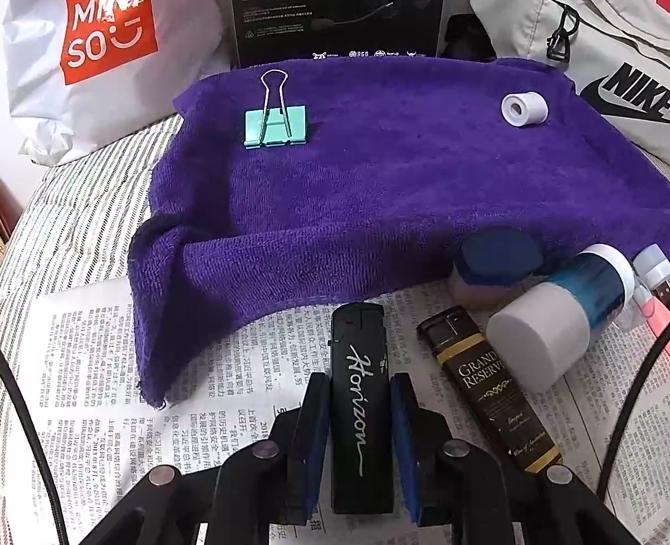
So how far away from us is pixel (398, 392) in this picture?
Pixel (398, 392) sits about 0.103 meters away.
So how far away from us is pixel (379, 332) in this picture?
Pixel (379, 332) sits about 0.126 meters away.
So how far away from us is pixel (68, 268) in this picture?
Pixel (68, 268) sits about 0.171 meters away.
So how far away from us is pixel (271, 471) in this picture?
Pixel (271, 471) sits about 0.068 meters away.
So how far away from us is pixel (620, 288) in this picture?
Pixel (620, 288) sits about 0.108 meters away.
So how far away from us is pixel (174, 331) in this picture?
Pixel (174, 331) sits about 0.115 meters away.
